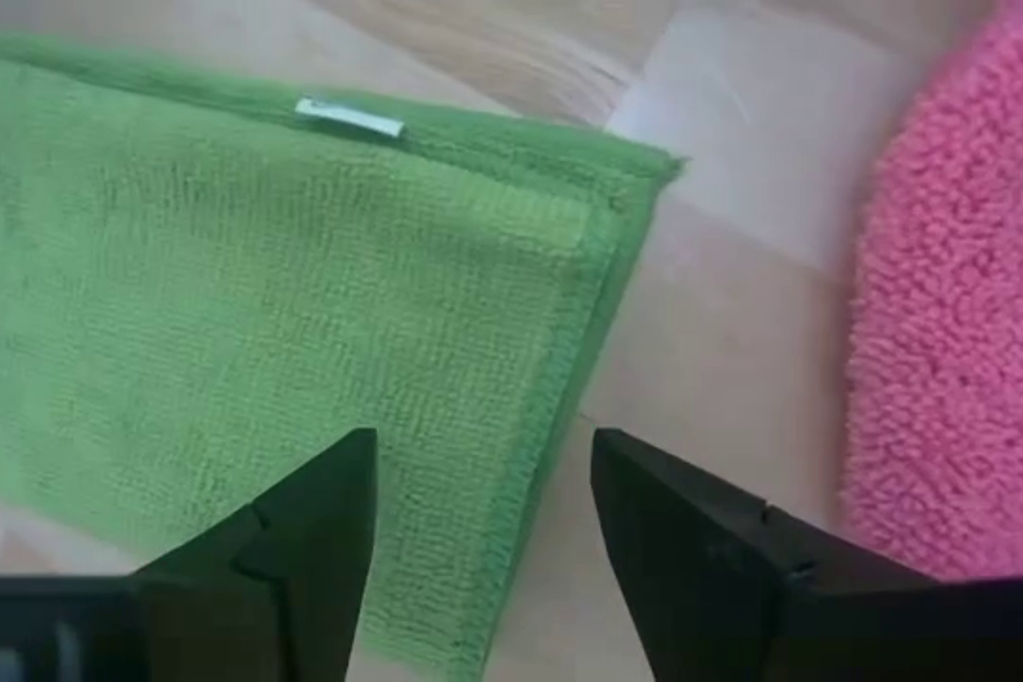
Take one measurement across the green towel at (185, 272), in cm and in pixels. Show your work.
Actual size: about 10.8 cm
Edges: (85, 527), (259, 84)
Size in pixels = sqrt((259 - 85)^2 + (527 - 84)^2) = 476 px
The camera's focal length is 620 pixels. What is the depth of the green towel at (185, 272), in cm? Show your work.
Distance from the camera = focal length * actual size / size in pixels = 620 * 10.8 / 476 = 14.1 cm
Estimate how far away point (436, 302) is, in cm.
12.2
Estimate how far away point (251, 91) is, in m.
0.133
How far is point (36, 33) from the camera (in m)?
0.145
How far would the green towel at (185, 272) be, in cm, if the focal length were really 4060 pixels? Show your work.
Distance from the camera = focal length * actual size / size in pixels = 4060 * 10.8 / 476 = 92.1 cm
